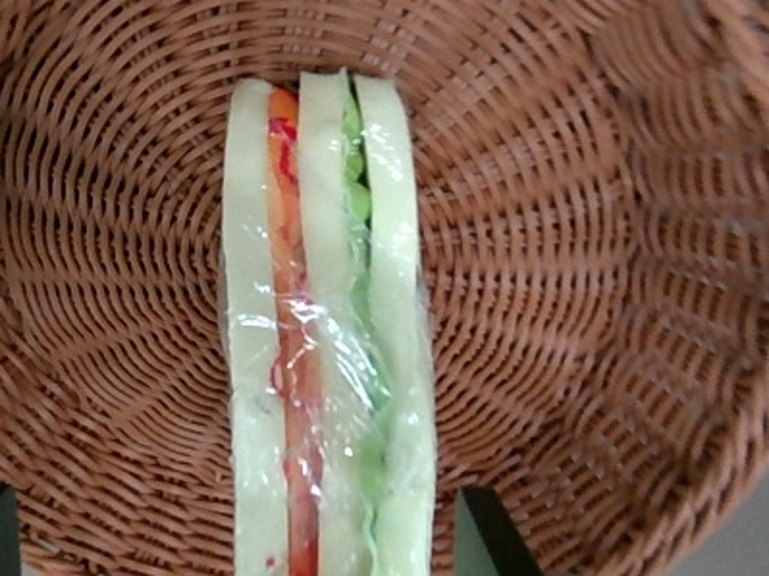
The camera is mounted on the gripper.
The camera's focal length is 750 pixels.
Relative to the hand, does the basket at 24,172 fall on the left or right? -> left
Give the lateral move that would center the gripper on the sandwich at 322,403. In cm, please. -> 1.8 centimeters to the right
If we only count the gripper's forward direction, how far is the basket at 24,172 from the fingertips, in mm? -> 101 millimeters
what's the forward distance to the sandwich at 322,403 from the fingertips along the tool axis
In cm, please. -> 1.7 centimeters
